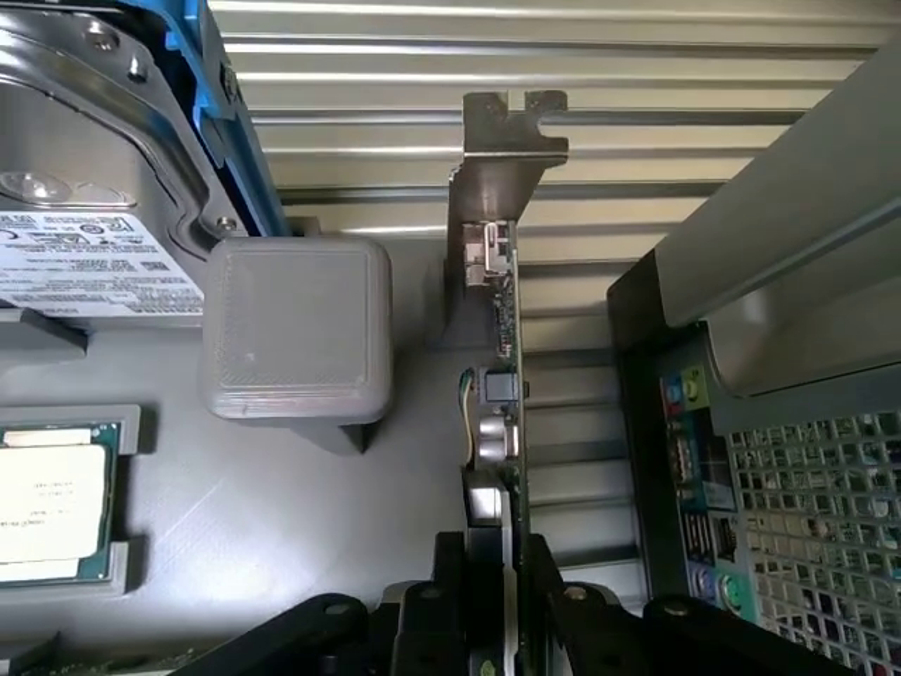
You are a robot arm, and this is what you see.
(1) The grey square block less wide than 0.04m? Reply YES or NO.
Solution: YES
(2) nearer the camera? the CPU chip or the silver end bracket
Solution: The silver end bracket sits closer.
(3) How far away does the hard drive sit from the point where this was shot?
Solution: Somewhere near 0.103m.
